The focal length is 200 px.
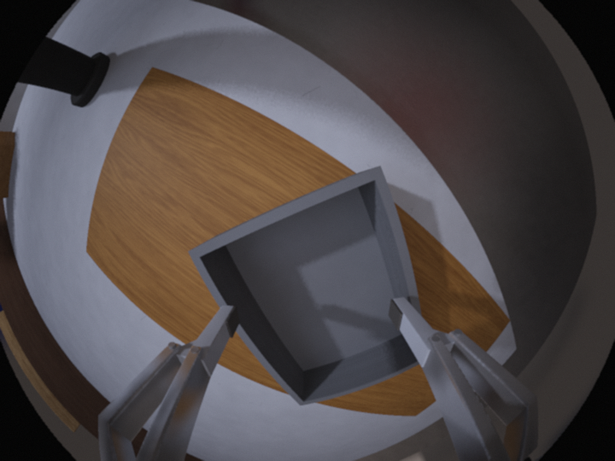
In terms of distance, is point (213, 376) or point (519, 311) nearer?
point (213, 376)

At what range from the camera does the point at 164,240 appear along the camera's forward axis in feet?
0.543

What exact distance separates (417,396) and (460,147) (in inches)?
42.93

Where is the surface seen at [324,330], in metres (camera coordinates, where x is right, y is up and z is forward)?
(0.016, -0.099, 0.183)

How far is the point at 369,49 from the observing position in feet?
2.229

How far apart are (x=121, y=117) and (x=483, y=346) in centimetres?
61.4

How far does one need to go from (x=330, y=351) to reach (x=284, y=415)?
17.5cm

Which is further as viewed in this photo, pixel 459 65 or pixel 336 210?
pixel 459 65

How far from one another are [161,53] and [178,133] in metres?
0.126

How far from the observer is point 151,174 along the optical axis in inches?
6.01

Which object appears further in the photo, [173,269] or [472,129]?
[472,129]

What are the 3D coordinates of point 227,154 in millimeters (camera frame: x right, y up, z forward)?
(-67, 63, 153)

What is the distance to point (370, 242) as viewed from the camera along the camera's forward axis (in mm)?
167

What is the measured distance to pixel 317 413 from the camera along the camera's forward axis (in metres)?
0.222

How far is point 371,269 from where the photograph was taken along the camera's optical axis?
0.563 ft

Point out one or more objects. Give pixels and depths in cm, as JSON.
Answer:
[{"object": "tray", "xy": [319, 287], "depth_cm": 17.4}]

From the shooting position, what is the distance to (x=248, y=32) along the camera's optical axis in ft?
0.417

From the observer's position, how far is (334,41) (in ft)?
2.202
